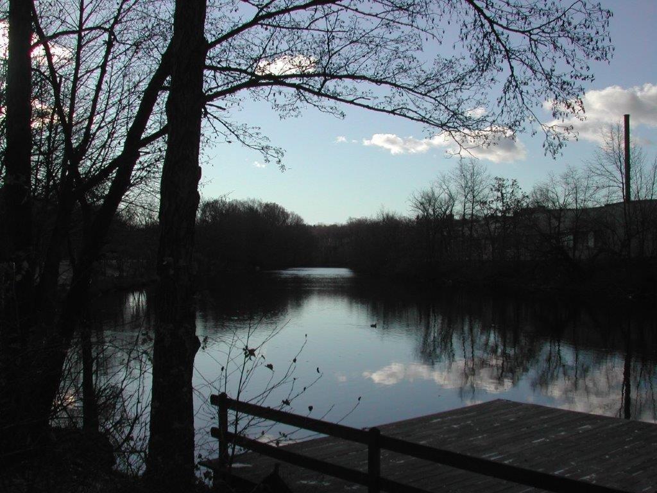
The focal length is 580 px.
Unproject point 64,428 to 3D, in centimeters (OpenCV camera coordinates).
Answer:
(-189, 130, 417)

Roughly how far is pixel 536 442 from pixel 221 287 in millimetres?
39286

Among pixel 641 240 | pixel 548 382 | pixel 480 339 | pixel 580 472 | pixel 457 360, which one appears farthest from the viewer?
pixel 641 240

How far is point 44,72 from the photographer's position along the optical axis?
7574 millimetres

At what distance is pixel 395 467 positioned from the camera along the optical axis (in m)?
6.09

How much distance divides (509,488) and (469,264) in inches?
1993

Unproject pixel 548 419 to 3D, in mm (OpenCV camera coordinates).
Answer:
(3031, 2378, 8016)

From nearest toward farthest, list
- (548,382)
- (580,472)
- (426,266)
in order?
(580,472)
(548,382)
(426,266)

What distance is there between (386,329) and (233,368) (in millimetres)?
10249

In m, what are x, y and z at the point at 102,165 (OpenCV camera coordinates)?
(-2.86, -1.03, 7.39)

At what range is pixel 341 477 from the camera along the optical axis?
512 cm

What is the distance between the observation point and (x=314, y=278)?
6203 centimetres

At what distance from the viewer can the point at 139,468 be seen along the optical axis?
4.58 m

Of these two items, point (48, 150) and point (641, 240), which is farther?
point (641, 240)

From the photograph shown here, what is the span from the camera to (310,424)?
507cm

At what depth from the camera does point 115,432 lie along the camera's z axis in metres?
4.72

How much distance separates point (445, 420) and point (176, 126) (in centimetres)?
551

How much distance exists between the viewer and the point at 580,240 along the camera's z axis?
43.4m

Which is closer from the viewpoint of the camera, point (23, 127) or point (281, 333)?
point (23, 127)

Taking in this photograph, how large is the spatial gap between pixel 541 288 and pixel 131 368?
40265mm

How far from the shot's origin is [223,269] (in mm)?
73188

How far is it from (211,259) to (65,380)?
5.95ft
